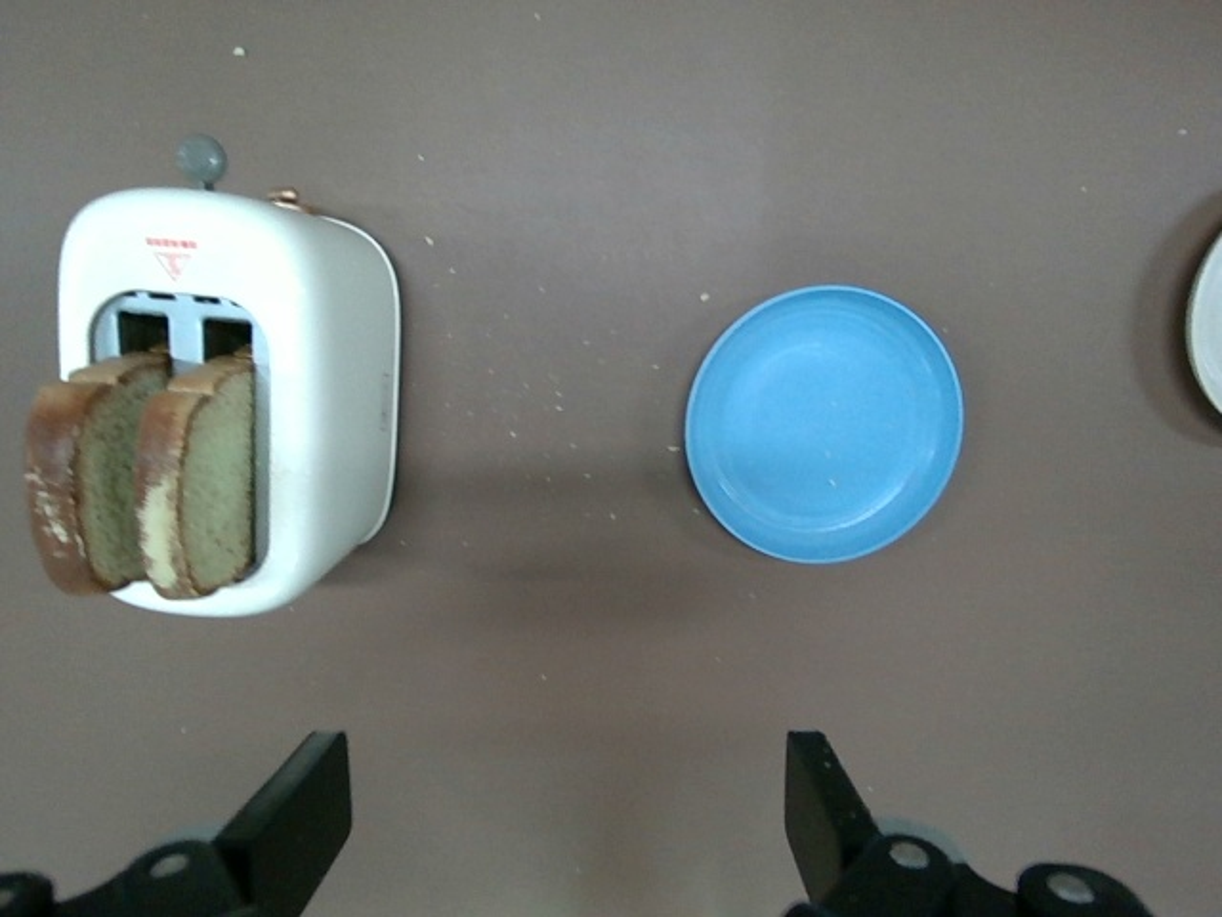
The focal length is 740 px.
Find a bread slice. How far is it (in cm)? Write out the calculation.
Position in the image: (83, 425)
Opposite edges: (73, 593), (102, 362)
Size in the image = sqrt((102 - 73)**2 + (593 - 362)**2) = 233 px
Actual size ~ 10.6 cm
Distance = focal length * actual size / size in the image = 740 * 10.6 / 233 = 33.7 cm
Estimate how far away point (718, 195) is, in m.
0.512
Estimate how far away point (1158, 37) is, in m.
0.500
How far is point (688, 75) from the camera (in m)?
0.496
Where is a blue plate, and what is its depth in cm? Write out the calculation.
Position in the image: (825, 405)
Opposite edges: (686, 425), (961, 425)
Size in the image = 961 - 686 = 275 px
Actual size ~ 19.7 cm
Distance = focal length * actual size / size in the image = 740 * 19.7 / 275 = 53.0 cm
